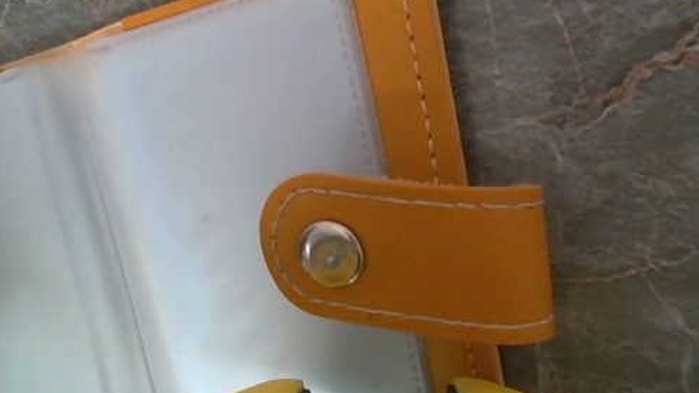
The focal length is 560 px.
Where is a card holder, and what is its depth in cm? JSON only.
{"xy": [103, 291], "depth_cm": 11.6}
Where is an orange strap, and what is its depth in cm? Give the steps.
Pixel: (457, 269)
Edge pixels: (263, 251), (548, 266)
Span in the image = sqrt((548 - 263)^2 + (266 - 251)^2) = 285 px
True span: about 4.2 cm
Depth = focal length * true span / span in the image = 560 * 4.2 / 285 = 8.3 cm
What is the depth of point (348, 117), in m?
0.09
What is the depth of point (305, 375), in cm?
9.8
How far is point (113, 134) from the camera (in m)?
0.11
